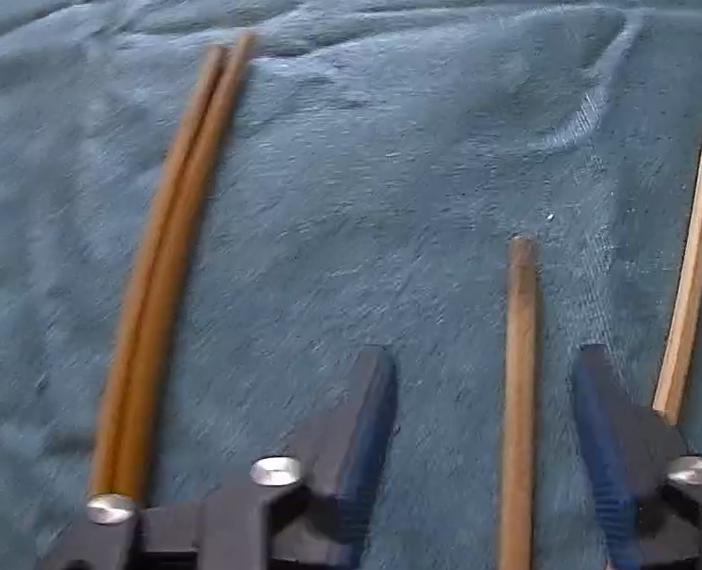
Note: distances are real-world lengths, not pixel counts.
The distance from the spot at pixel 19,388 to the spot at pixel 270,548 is 11.3 centimeters.
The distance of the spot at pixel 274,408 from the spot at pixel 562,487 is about 7.6 centimeters.
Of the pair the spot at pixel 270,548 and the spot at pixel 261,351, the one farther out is the spot at pixel 261,351.
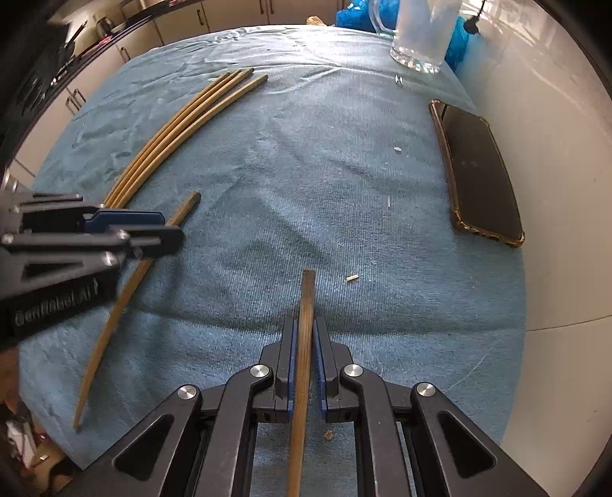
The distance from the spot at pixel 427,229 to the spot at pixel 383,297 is 6.0 centimeters.
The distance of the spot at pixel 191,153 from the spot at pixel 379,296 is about 18.2 centimeters.
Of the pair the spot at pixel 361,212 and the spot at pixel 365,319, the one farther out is the spot at pixel 361,212.
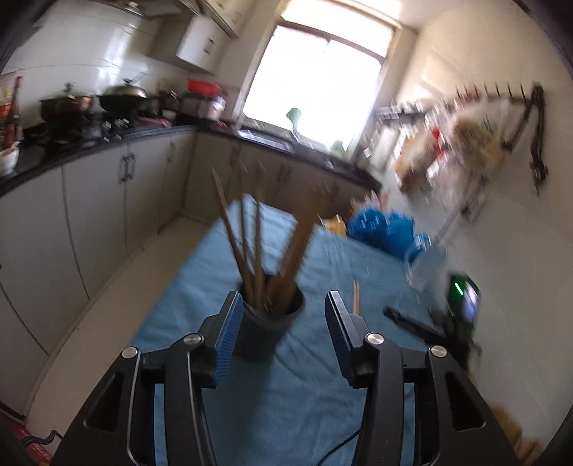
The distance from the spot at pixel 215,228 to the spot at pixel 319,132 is 183.5 centimeters.
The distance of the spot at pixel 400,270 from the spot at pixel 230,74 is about 211.9 centimeters.
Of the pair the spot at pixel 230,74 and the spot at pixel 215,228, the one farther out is the spot at pixel 230,74.
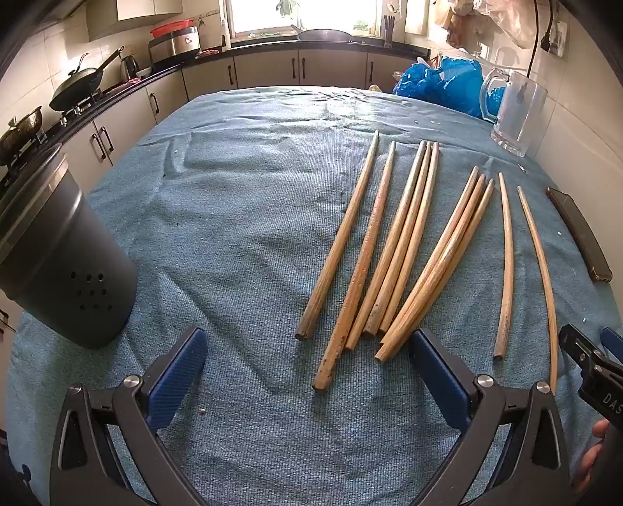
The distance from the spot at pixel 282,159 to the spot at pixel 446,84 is 59.5 centimeters.
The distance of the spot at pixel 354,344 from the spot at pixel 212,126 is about 30.8 centimeters.
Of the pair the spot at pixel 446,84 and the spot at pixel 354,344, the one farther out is the spot at pixel 446,84.
